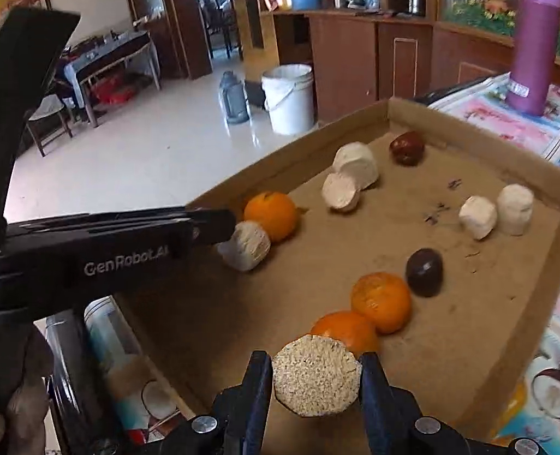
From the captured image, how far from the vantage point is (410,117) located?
0.302 m

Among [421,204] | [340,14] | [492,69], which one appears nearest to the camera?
[421,204]

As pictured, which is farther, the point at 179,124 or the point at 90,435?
the point at 179,124

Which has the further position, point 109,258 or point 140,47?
point 140,47

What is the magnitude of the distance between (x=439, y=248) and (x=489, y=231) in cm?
3.9

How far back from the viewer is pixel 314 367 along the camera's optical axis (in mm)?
108

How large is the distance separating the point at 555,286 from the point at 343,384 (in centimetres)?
12.9

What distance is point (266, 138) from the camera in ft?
6.524

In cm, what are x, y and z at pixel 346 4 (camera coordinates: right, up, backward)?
(30.8, 119.1, -145.4)

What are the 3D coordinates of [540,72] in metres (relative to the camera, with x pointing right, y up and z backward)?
(0.339, 0.228, -0.317)

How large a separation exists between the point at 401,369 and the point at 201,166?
73.03 inches

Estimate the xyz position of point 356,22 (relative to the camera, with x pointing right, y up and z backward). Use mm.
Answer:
(308, 927, -1266)

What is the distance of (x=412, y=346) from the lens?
0.512ft

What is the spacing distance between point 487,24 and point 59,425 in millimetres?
1577

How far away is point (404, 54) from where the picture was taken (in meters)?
1.266

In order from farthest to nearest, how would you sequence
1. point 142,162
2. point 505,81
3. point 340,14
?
point 142,162
point 340,14
point 505,81

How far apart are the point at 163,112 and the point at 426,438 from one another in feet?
10.161

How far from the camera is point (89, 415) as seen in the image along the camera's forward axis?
146 millimetres

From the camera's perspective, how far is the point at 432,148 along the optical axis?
29.3cm

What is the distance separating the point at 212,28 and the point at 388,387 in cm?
462.0

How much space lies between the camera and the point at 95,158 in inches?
92.74

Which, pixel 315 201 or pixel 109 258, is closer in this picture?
pixel 109 258

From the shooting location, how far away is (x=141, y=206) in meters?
1.695
